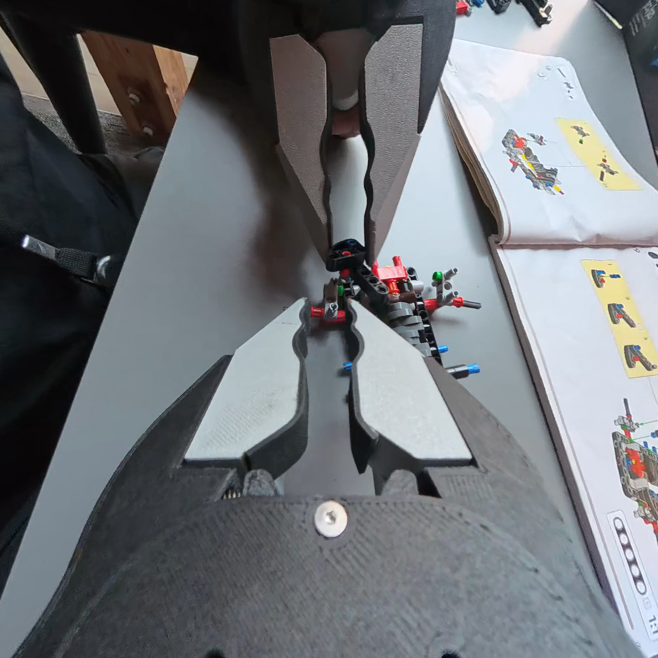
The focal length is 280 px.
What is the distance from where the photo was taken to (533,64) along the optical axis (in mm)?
320

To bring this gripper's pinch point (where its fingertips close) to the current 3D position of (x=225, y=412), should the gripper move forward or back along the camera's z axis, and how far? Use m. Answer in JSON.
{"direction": "back", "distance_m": 0.078}

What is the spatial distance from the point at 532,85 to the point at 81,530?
0.529 m

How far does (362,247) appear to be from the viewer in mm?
153

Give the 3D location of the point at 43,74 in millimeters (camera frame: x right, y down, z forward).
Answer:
(-310, -277, 300)

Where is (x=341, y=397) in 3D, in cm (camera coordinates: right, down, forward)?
(0.7, 4.2, 16.8)

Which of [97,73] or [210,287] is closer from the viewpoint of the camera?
[210,287]

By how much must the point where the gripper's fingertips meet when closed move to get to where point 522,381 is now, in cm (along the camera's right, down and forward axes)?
(13.7, 5.1, 4.2)

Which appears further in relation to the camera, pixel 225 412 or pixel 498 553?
pixel 225 412

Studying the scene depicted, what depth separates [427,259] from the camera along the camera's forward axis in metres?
0.211

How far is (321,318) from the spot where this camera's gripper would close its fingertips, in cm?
2.7

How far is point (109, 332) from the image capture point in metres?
0.154

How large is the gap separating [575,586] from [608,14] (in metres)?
0.709

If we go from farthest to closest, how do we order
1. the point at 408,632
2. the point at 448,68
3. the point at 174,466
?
the point at 448,68 > the point at 174,466 > the point at 408,632

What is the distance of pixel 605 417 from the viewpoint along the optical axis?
7.61 inches

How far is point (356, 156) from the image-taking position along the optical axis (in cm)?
22.9

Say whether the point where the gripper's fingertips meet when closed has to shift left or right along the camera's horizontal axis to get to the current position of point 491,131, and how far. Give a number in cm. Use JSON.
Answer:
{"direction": "right", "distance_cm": 15.2}

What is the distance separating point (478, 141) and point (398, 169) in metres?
0.179

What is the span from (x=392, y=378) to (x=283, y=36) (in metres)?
0.154

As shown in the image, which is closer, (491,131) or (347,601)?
(347,601)

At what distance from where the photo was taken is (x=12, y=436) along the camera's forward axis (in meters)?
0.167

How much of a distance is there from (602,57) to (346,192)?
44.6 centimetres

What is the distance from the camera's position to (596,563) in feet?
0.541

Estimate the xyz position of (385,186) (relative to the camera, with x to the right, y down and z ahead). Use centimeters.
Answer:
(2.8, -7.0, 13.5)

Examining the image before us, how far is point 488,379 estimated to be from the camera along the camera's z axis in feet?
0.625

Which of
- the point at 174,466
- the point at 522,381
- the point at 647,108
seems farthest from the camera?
the point at 647,108

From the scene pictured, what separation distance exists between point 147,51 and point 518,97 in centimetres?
96.5
